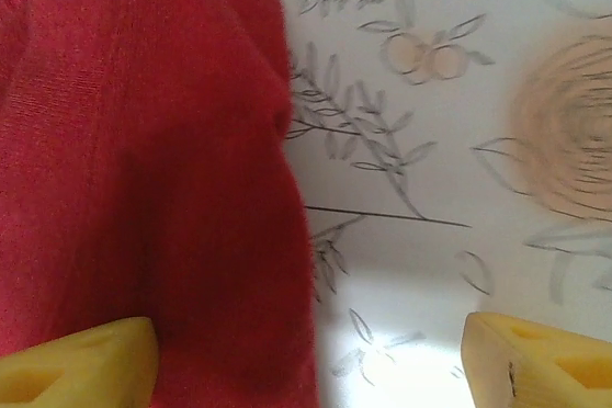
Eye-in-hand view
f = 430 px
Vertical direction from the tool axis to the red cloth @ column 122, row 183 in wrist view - Up.
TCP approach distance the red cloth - 2 cm.
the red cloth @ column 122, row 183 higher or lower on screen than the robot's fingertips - Higher.
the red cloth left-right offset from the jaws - 4 cm to the left.
